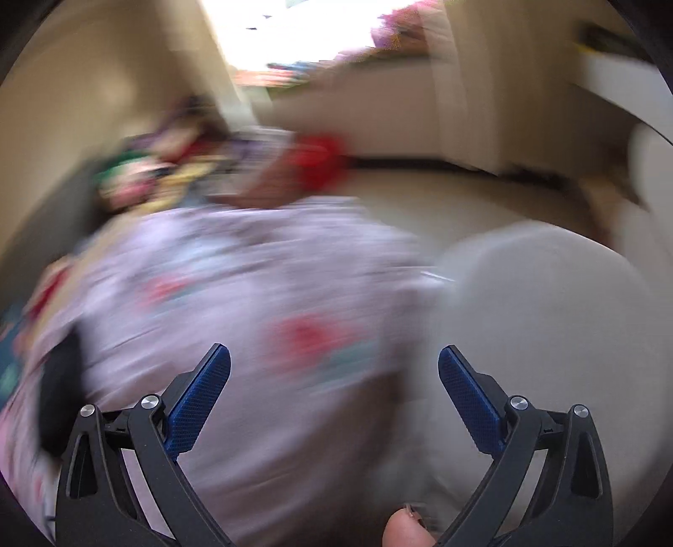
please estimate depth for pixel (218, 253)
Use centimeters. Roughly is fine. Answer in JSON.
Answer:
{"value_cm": 32}
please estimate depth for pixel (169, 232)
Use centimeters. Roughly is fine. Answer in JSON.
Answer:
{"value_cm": 47}
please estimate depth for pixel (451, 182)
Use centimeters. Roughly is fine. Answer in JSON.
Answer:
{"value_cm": 120}
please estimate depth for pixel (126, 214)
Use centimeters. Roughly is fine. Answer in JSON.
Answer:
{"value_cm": 122}
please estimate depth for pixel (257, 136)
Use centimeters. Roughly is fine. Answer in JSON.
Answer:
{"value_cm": 137}
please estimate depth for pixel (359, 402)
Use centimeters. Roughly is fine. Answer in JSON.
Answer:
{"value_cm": 18}
